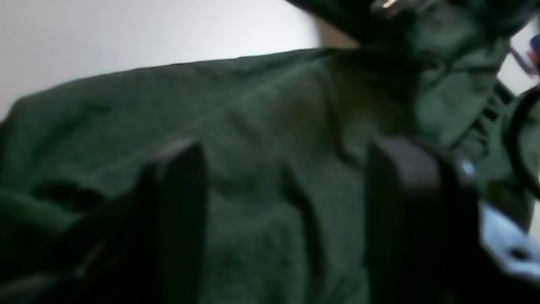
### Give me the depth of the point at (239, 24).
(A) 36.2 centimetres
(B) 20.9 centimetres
(A)

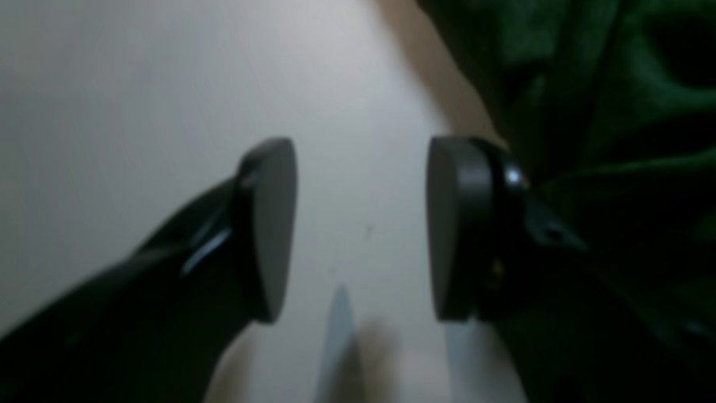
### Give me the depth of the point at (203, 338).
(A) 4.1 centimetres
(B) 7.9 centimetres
(B)

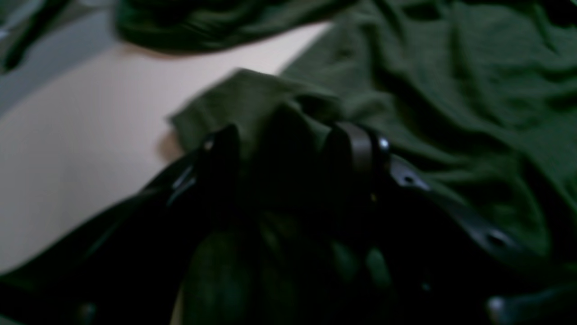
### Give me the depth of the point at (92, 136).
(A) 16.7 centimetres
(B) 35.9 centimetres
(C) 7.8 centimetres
(A)

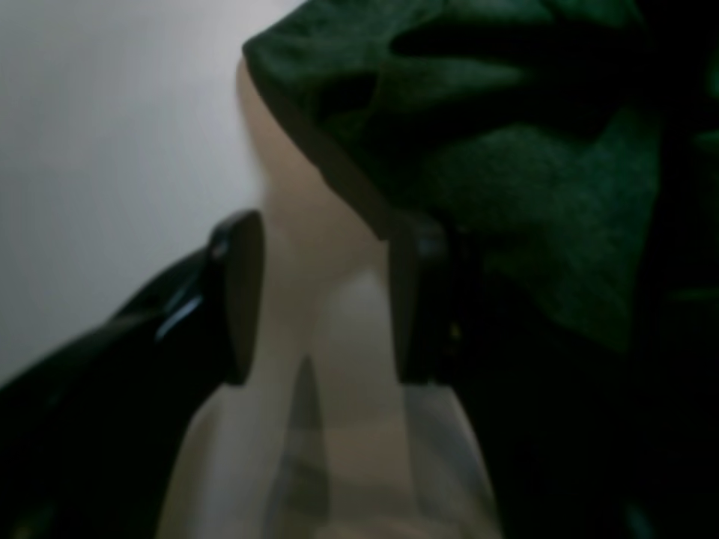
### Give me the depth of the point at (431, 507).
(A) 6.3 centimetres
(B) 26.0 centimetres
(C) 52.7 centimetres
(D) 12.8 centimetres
(D)

